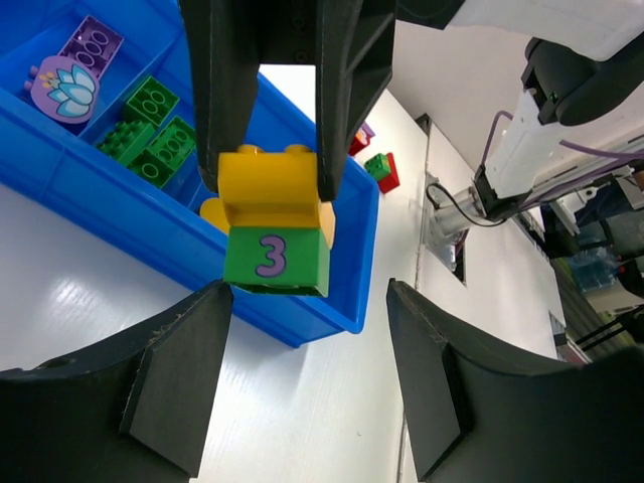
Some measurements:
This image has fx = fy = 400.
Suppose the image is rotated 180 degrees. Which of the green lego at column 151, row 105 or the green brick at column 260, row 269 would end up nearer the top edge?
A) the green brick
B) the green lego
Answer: A
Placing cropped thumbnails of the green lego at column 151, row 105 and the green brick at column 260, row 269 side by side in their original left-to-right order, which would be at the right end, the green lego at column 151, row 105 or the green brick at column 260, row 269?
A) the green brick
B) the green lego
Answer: A
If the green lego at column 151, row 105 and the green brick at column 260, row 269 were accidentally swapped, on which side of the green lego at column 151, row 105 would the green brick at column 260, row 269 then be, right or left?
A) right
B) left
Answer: B
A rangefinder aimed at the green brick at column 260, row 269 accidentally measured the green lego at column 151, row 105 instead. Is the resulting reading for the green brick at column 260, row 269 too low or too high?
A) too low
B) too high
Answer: B
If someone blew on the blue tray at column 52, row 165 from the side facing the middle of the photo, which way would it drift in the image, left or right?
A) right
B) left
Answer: B
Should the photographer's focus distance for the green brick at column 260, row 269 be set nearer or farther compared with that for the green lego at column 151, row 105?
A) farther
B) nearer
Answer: B
